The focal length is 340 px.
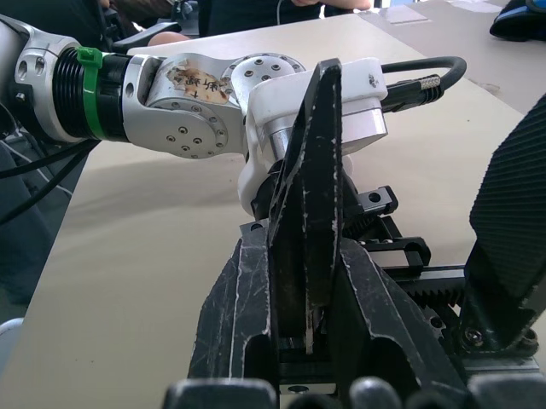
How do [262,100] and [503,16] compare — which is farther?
[503,16]

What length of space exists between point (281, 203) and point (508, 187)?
0.163 ft

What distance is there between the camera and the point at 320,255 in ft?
0.236

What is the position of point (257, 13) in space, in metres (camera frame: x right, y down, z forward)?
(-0.052, -0.577, 1.016)

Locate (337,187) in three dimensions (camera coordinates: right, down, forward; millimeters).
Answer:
(13, -3, 69)

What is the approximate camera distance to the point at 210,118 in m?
0.210

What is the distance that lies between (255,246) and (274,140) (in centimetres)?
6.7

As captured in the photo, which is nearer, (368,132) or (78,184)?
(368,132)

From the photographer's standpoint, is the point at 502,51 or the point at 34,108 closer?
the point at 34,108

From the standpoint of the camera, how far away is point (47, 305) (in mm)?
194

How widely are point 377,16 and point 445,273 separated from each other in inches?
22.95

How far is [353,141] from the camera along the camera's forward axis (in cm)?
11.7

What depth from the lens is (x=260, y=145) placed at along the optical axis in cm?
14.4

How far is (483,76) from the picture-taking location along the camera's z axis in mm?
359

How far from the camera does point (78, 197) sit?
0.889 ft

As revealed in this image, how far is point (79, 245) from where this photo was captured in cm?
22.9

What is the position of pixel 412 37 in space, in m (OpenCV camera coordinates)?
(0.199, -0.238, 0.478)

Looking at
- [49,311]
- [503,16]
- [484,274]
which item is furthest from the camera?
[503,16]

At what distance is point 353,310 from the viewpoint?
6.4 centimetres

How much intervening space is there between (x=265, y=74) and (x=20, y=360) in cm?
20.3

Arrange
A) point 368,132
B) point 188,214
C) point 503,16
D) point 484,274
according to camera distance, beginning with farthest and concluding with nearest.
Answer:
point 503,16
point 188,214
point 368,132
point 484,274

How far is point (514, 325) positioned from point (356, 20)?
1.957 ft

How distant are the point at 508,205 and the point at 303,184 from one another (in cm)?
4.6
